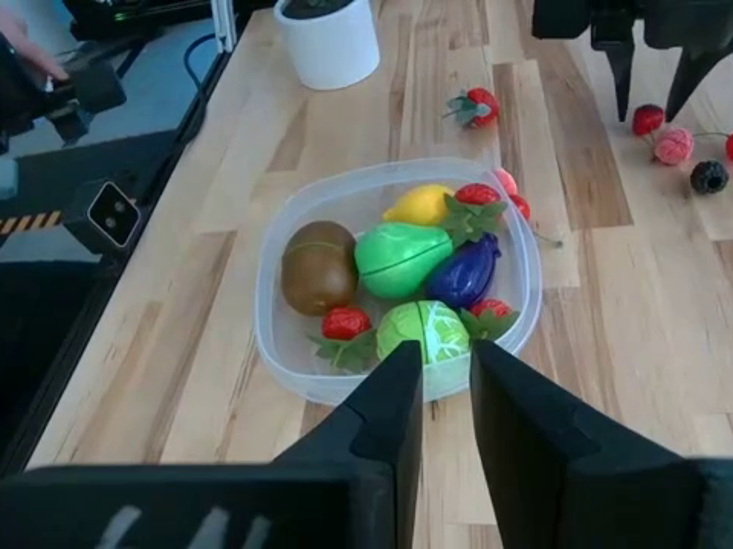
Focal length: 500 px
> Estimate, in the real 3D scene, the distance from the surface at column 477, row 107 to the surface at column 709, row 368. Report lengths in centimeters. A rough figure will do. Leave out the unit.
27
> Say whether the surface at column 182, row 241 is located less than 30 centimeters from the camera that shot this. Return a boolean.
false
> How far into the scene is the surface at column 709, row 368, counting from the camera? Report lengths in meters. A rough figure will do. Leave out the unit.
0.26
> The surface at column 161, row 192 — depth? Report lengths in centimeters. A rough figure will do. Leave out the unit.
48
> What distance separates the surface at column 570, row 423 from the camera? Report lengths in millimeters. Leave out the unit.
66
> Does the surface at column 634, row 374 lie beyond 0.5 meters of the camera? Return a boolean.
false
